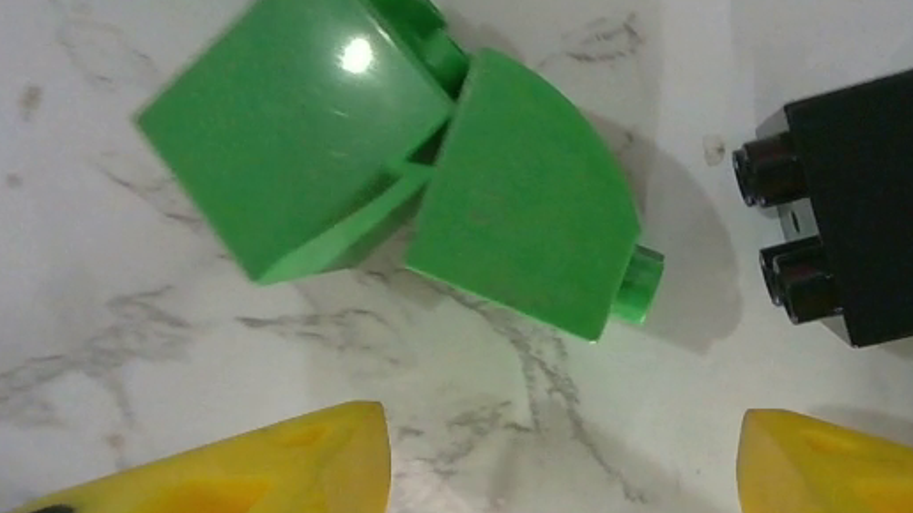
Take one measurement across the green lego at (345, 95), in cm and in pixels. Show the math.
Actual size ≈ 4.5 cm
Endpoints: (211, 223), (435, 10)
Size in the image = √((435 - 211)² + (223 - 10)²) = 309 px
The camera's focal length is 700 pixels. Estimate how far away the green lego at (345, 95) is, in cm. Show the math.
Distance from the camera = focal length × actual size / size in the image = 700 × 4.5 / 309 = 10.2 cm
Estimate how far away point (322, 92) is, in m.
0.096
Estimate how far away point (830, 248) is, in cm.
8.6
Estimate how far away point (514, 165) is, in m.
0.091
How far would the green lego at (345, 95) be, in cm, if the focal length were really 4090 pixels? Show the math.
Distance from the camera = focal length × actual size / size in the image = 4090 × 4.5 / 309 = 59.6 cm
